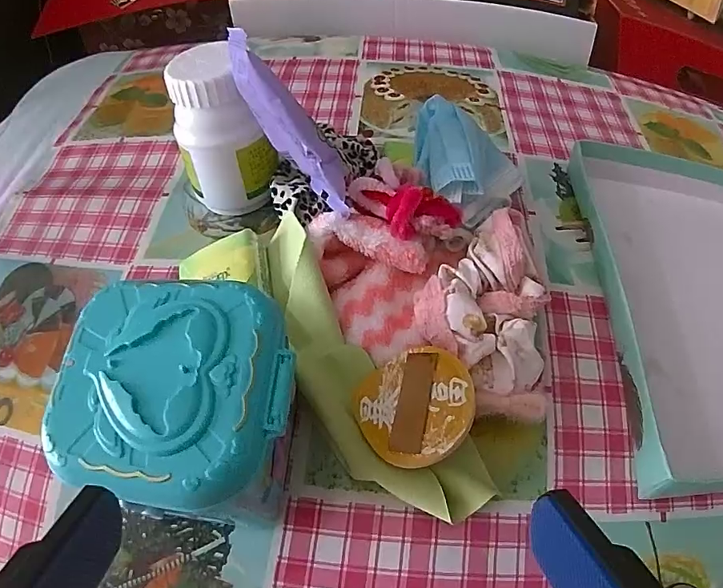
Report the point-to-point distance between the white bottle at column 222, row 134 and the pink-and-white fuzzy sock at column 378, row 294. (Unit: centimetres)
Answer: The actual distance between the white bottle at column 222, row 134 and the pink-and-white fuzzy sock at column 378, row 294 is close to 12.4 cm.
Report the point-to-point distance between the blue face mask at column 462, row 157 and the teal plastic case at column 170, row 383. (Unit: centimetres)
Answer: The actual distance between the blue face mask at column 462, row 157 and the teal plastic case at column 170, row 383 is close to 18.4 cm.
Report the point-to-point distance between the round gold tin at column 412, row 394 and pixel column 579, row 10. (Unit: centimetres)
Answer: The actual distance between the round gold tin at column 412, row 394 and pixel column 579, row 10 is close to 50.1 cm.
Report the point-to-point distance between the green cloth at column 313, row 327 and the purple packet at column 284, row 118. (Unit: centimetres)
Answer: The actual distance between the green cloth at column 313, row 327 and the purple packet at column 284, row 118 is close to 9.6 cm.
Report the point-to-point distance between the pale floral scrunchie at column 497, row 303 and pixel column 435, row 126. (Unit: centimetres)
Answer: The actual distance between the pale floral scrunchie at column 497, row 303 and pixel column 435, row 126 is close to 11.5 cm.
